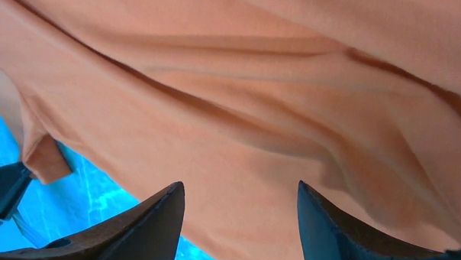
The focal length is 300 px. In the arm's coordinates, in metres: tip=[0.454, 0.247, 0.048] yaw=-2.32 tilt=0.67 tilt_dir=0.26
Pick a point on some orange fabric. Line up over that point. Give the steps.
Orange fabric: at (240, 84)
Spot straight below the gripper: (270, 161)
Gap right in the picture ≈ -0.019 m
Gap up in the picture ≈ 0.042 m
Picture right, in the arm's axes = (cos(yaw), sin(yaw)) = (cos(-2.32), sin(-2.32)) = (-0.681, -0.732)
Picture up, in the arm's axes = (-sin(yaw), cos(yaw)) = (0.732, -0.681)
Move = gap right * picture right + gap up * picture up = -0.019 * (-0.681, -0.732) + 0.042 * (0.732, -0.681) = (0.044, -0.015) m
Target = tip + move = (0.454, 0.247) + (0.044, -0.015) = (0.498, 0.232) m
Length of the move = sqrt(0.044^2 + (-0.015)^2) = 0.046 m
Lined up to begin with (within 0.02 m)? 0.046 >= 0.02, so no
